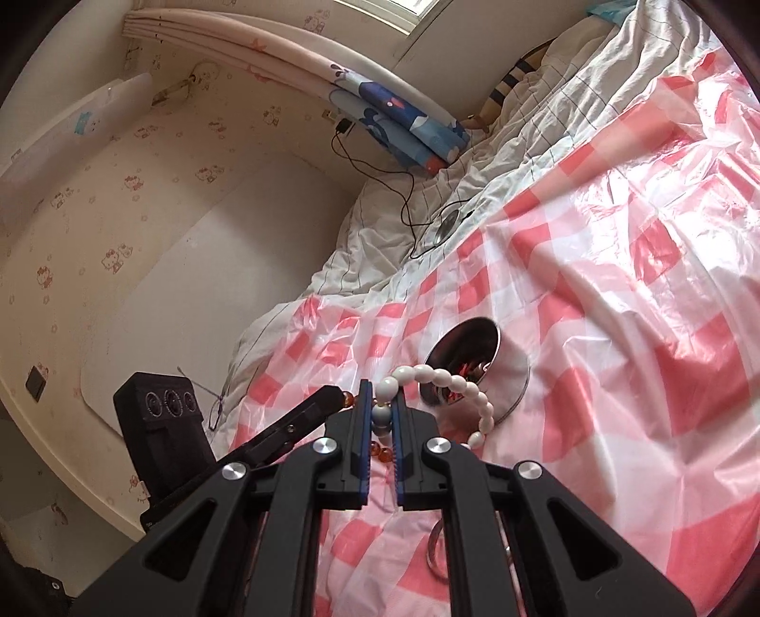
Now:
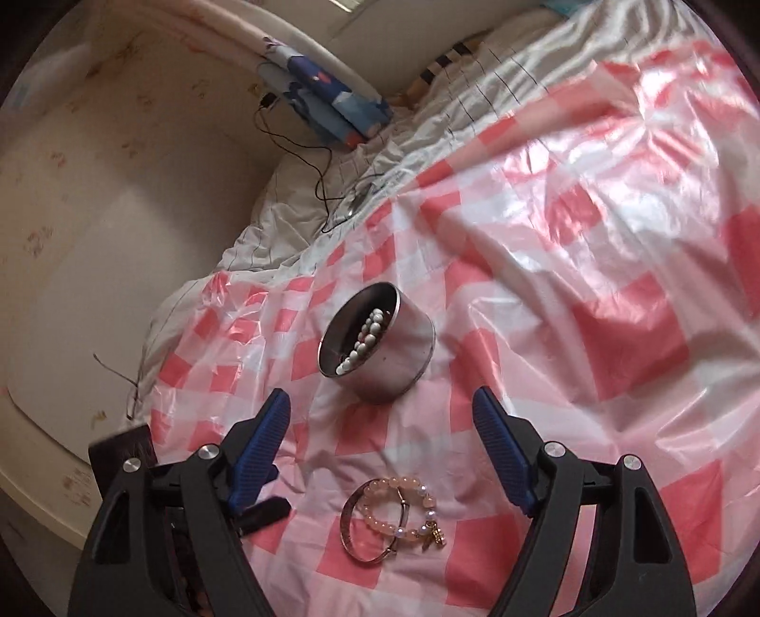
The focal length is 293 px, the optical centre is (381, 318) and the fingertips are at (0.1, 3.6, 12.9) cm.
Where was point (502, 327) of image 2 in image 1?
[594, 365]
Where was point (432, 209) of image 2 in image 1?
[523, 242]
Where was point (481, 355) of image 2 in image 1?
[576, 392]
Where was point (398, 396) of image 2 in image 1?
[493, 425]
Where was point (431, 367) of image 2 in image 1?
[525, 399]
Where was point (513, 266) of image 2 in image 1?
[603, 306]
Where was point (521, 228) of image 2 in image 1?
[609, 266]
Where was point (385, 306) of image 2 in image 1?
[484, 340]
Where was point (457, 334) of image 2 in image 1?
[552, 370]
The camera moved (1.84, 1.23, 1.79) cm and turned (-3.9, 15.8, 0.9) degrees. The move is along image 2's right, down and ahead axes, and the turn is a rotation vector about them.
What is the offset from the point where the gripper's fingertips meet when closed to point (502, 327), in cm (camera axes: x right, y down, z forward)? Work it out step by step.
In image 1: (594, 365)
Lens distortion: too large to triangulate
Depth by eye ≈ 17.1 cm
Right of the camera ≈ 7.5 cm
Down from the camera ≈ 0.6 cm
Offset = (right, down, depth) - fingertips = (7.5, 0.6, 17.1) - (0.1, 3.6, 12.9) = (7.4, -3.0, 4.2) cm
If I closed now, would that point be between the fingertips? no
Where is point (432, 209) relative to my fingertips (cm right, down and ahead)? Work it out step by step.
In image 1: (523, 242)
Lens distortion: large, but it has little effect on this depth
Corrected for the turn = (523, 242) rotated by (3.9, -15.8, -0.9) degrees = (433, 226)
Parallax in y = 226 - 209 = 17 px
Pixels from centre = 226 - 318 = -92 px
Depth = (focal length * move down - pixels from centre * move ahead) / parallax = (293 * 1.23 - (-92) * 1.79) / 17 = (360.39 - (-164.68)) / 17 = 525.07 / 17 = 30.9 cm
Right of the camera ≈ 5.6 cm
Down from the camera ≈ -12.3 cm
Offset = (right, down, depth) - fingertips = (5.6, -12.3, 30.9) - (0.1, 3.6, 12.9) = (5.5, -15.9, 18.0) cm
If I closed now, would that point be between the fingertips? no
